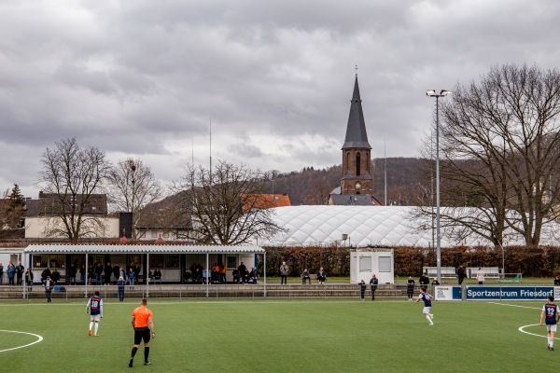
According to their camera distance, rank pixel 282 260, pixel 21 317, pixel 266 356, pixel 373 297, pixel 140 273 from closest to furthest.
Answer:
1. pixel 266 356
2. pixel 21 317
3. pixel 373 297
4. pixel 140 273
5. pixel 282 260

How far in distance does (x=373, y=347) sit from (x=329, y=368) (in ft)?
14.3

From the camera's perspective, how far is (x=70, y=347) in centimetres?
2328

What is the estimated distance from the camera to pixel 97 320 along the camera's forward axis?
1022 inches

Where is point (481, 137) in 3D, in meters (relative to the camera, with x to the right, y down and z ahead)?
(17.37, -4.23, 62.16)

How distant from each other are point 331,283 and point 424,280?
327 inches

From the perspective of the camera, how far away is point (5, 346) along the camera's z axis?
77.4 ft

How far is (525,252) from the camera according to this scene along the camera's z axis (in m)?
64.9

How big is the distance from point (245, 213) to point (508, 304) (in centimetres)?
2923

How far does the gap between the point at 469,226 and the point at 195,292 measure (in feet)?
86.6

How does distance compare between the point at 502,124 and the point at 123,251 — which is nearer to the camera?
the point at 123,251

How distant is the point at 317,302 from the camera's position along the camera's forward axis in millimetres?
43094

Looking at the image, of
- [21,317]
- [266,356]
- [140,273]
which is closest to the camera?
[266,356]

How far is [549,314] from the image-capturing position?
23234 millimetres

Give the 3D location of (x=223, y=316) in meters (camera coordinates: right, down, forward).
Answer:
(-2.65, 6.11, 33.78)

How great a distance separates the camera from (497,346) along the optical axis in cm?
2391

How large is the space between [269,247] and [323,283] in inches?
539

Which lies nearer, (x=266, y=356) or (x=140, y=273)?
(x=266, y=356)

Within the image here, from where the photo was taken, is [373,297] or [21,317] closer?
[21,317]

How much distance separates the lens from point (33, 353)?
21.9m

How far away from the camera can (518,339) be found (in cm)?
2570

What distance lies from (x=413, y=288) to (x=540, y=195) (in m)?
20.6

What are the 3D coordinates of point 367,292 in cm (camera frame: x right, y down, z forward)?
(583, 707, 4803)
